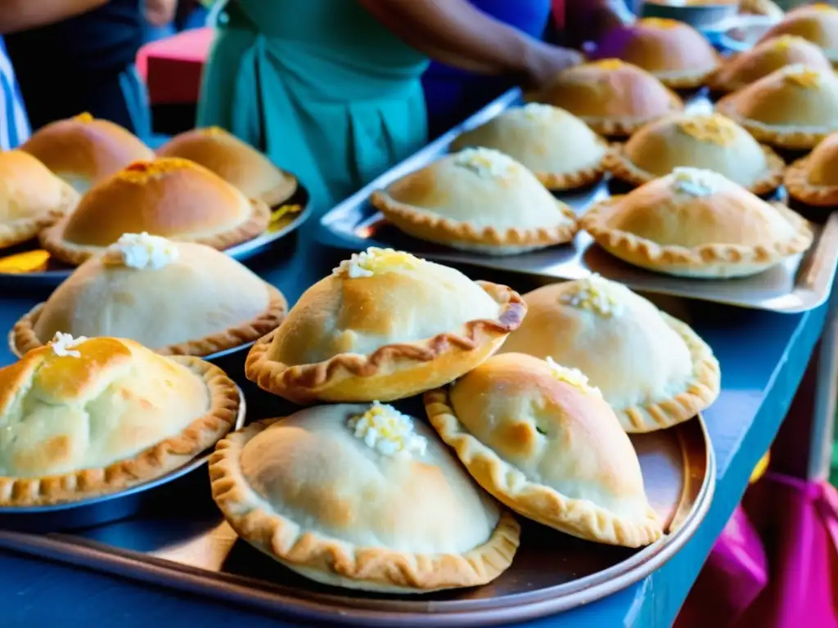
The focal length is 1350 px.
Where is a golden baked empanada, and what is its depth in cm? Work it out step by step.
Position in the image: (360, 500)
Opposite edges: (212, 458), (516, 549)
Span in the image = √((516 − 212)² + (549 − 458)²) = 317 px
Actual span ≈ 13.5 cm
Depth = focal length × actual span ÷ span in the image = 1350 × 13.5 ÷ 317 = 57.5 cm
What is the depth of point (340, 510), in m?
0.564
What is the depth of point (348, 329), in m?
0.605
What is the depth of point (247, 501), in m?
0.577
